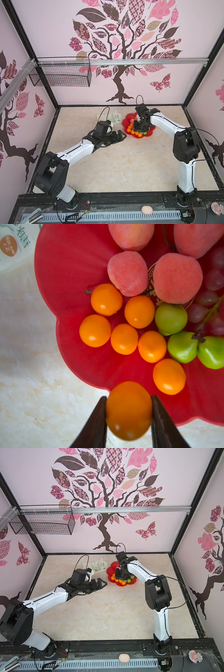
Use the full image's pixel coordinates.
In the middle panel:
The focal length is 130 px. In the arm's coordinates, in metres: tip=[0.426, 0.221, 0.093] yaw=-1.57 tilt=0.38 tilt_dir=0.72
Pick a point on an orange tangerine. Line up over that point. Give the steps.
Orange tangerine: at (128, 416)
Going straight down, the gripper lands at: (128, 402)
Offset right in the image ≈ 0.005 m
Offset up in the image ≈ 0.007 m (measured in the arm's xy plane; from this camera angle, the point appears below the landing spot)
Image right, in the arm's axes = (cos(yaw), sin(yaw)) = (cos(-1.57), sin(-1.57)) = (0.001, -1.000)
Image up, in the arm's axes = (-sin(yaw), cos(yaw)) = (1.000, 0.001)
Move = offset right × image right + offset up × image up = 0.005 × (0.001, -1.000) + 0.007 × (1.000, 0.001) = (0.007, -0.005) m
New position = tip + move = (0.426, 0.221) + (0.007, -0.005) = (0.433, 0.216) m
Length of the move = √(0.007² + (-0.005)²) = 0.009 m
Lined up already (within 0.02 m)? 0.009 < 0.02, so yes
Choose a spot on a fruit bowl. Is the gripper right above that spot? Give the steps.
Fruit bowl: at (71, 272)
Going straight down, the gripper lands at: (128, 402)
Offset right in the image ≈ -0.073 m
Offset up in the image ≈ 0.099 m
Image right, in the arm's axes = (cos(yaw), sin(yaw)) = (cos(-1.57), sin(-1.57)) = (0.001, -1.000)
Image up, in the arm's axes = (-sin(yaw), cos(yaw)) = (1.000, 0.001)
Move = offset right × image right + offset up × image up = -0.073 × (0.001, -1.000) + 0.099 × (1.000, 0.001) = (0.099, 0.073) m
New position = tip + move = (0.426, 0.221) + (0.099, 0.073) = (0.525, 0.294) m
Length of the move = √(0.099² + 0.073²) = 0.123 m
Lined up (within 0.02 m)? 0.123 ≥ 0.02, so no
